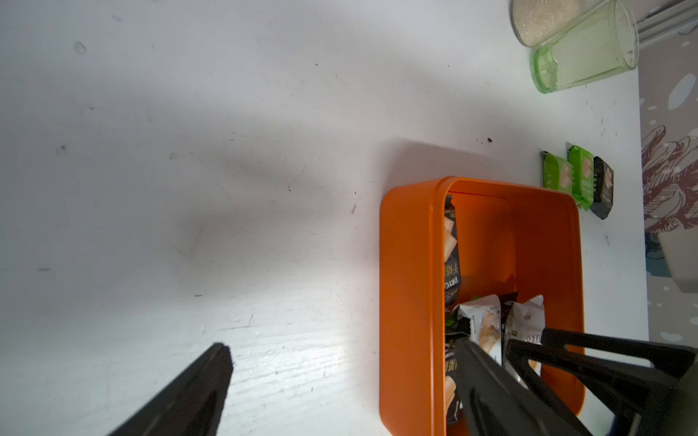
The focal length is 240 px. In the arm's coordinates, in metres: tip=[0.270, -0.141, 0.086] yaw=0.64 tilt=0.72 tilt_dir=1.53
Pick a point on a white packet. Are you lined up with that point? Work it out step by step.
White packet: at (483, 309)
Going straight down, the gripper lands at: (290, 303)
Offset right in the image ≈ 0.147 m
Offset up in the image ≈ -0.016 m
Image right, in the arm's axes = (cos(yaw), sin(yaw)) = (cos(0.64), sin(0.64)) = (0.802, 0.597)
Image up, in the arm's axes = (-sin(yaw), cos(yaw)) = (-0.597, 0.802)
Move = offset right * image right + offset up * image up = 0.147 * (0.802, 0.597) + (-0.016) * (-0.597, 0.802) = (0.127, 0.075) m
Target = tip + move = (0.270, -0.141) + (0.127, 0.075) = (0.397, -0.066) m
Length of the move = sqrt(0.127^2 + 0.075^2) = 0.147 m
Lined up (within 0.02 m)? 0.147 >= 0.02, so no
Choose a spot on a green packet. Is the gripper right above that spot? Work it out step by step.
Green packet: at (580, 158)
Going straight down, the gripper lands at: (290, 303)
Offset right in the image ≈ 0.400 m
Offset up in the image ≈ 0.137 m
Image right, in the arm's axes = (cos(yaw), sin(yaw)) = (cos(0.64), sin(0.64)) = (0.802, 0.597)
Image up, in the arm's axes = (-sin(yaw), cos(yaw)) = (-0.597, 0.802)
Move = offset right * image right + offset up * image up = 0.400 * (0.802, 0.597) + 0.137 * (-0.597, 0.802) = (0.239, 0.349) m
Target = tip + move = (0.270, -0.141) + (0.239, 0.349) = (0.509, 0.208) m
Length of the move = sqrt(0.239^2 + 0.349^2) = 0.423 m
Lined up (within 0.02 m)? 0.423 >= 0.02, so no
